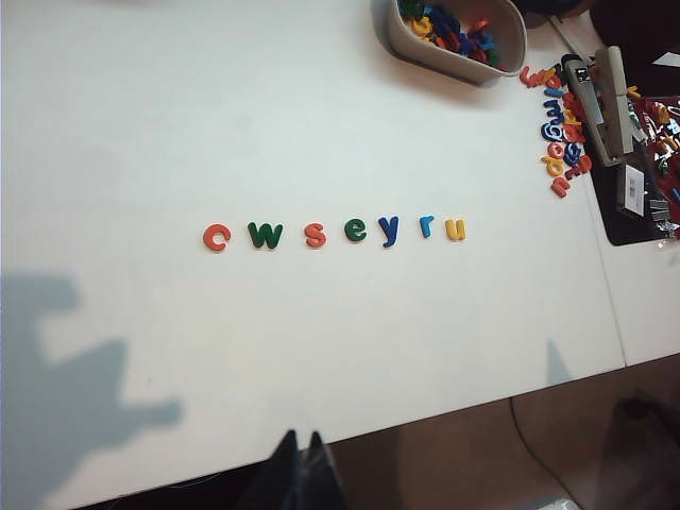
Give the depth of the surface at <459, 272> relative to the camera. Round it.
55 centimetres

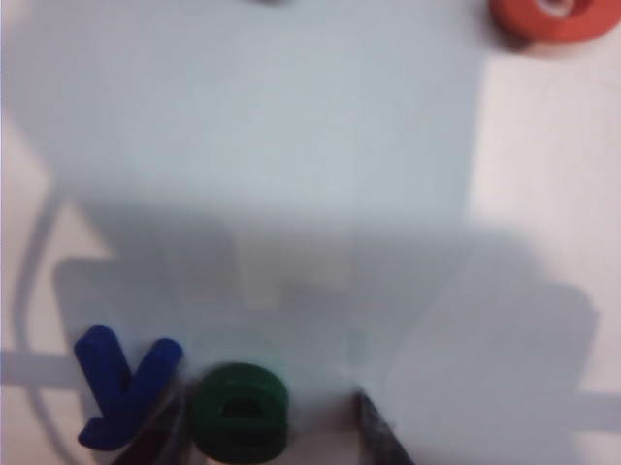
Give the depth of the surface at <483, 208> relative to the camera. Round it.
8 centimetres

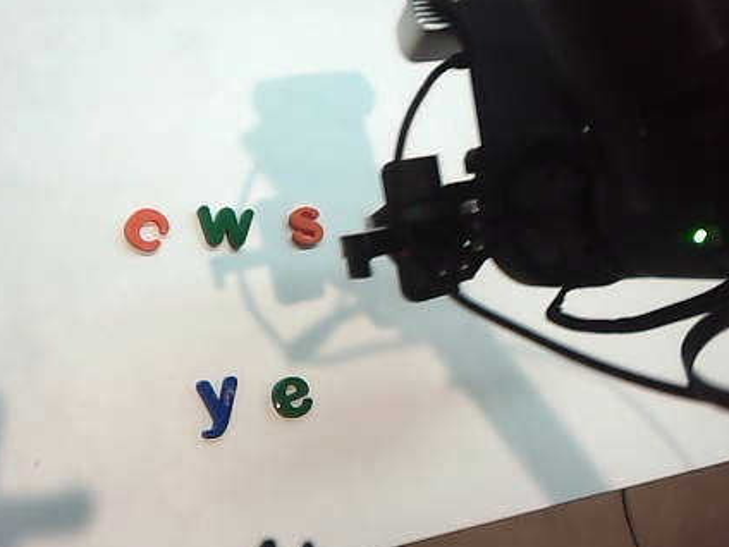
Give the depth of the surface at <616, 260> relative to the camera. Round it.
27 centimetres

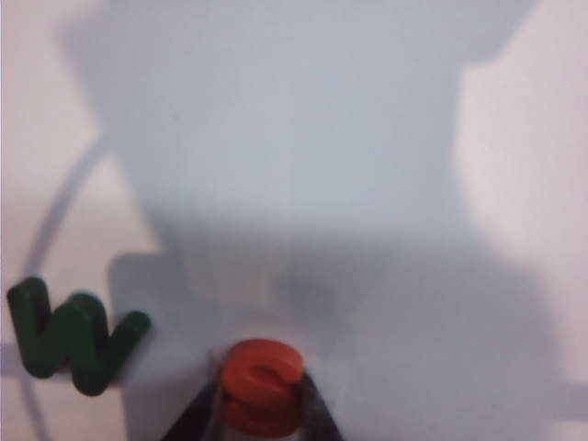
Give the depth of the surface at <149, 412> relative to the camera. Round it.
11 centimetres

